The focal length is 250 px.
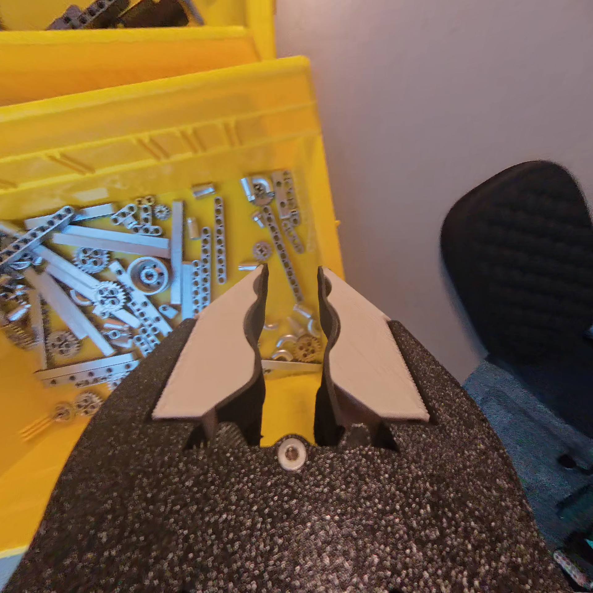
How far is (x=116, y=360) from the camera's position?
0.712ft

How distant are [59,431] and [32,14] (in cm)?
32.9

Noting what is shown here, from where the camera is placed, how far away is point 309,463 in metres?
0.051

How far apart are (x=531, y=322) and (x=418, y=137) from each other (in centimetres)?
20.1

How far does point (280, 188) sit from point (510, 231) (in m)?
0.202

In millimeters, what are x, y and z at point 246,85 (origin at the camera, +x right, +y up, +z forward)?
(-23, 97, 114)

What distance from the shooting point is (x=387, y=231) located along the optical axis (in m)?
0.229

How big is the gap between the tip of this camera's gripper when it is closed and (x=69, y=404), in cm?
24.8

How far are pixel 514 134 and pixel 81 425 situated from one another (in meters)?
0.474

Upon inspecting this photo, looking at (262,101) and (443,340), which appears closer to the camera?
(262,101)

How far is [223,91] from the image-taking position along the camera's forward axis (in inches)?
4.52

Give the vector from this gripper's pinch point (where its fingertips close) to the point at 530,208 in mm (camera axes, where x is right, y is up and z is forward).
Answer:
(202, 61, 62)

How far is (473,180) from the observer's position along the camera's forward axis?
0.742 feet

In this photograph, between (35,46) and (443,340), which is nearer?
(35,46)

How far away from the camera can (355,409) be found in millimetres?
67

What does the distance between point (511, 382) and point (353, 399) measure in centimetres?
135.8

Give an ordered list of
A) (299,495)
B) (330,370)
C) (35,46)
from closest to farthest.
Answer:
(299,495), (330,370), (35,46)

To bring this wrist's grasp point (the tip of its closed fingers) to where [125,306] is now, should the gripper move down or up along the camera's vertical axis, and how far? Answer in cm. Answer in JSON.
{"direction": "down", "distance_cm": 2.3}

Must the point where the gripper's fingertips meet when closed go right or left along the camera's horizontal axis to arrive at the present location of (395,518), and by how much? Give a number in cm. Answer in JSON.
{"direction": "right", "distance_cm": 1.7}

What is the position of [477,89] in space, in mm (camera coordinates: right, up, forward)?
(154, 177, 213)

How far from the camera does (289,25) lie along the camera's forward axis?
194 millimetres

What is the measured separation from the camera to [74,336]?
0.213 meters

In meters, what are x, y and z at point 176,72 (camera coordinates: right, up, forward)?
(-0.061, 0.115, 0.128)

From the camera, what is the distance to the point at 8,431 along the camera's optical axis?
0.648ft

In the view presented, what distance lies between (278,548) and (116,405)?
5.2cm

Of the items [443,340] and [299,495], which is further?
[443,340]

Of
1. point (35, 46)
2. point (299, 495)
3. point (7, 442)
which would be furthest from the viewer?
point (7, 442)
